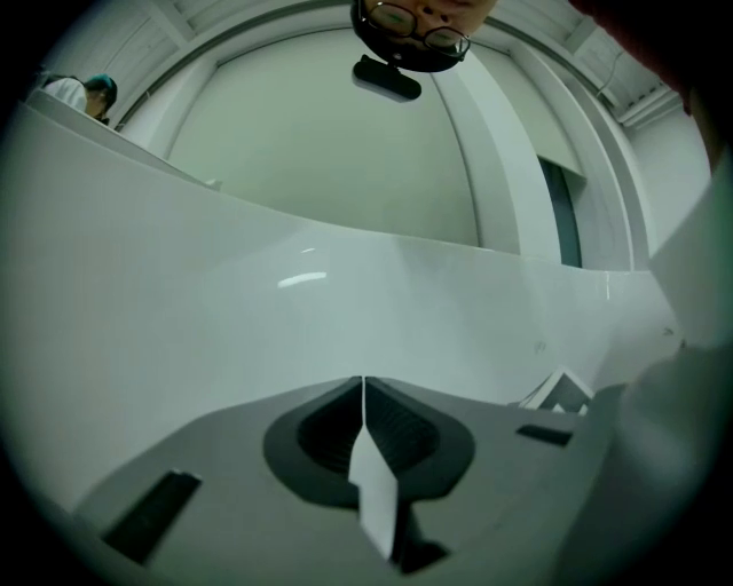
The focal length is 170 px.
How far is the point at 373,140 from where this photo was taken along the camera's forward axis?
19.24 inches

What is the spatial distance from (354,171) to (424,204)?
0.251m

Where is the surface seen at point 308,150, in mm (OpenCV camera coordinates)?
(-198, -490, 482)

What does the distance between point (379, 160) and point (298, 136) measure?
0.318 m

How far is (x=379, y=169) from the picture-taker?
19.52 inches

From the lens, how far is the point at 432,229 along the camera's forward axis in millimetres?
514

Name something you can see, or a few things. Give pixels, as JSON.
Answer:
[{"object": "bare tub wall", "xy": [229, 298]}]

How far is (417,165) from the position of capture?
0.501 meters

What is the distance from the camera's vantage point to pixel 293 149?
18.89 inches

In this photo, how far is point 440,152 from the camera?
0.501 metres

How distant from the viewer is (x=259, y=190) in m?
0.483

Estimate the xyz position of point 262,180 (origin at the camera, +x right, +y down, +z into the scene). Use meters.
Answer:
(-0.356, -0.387, 0.482)

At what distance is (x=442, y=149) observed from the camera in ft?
1.641

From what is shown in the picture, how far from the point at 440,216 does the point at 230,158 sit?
826mm

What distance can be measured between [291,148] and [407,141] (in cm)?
41.2
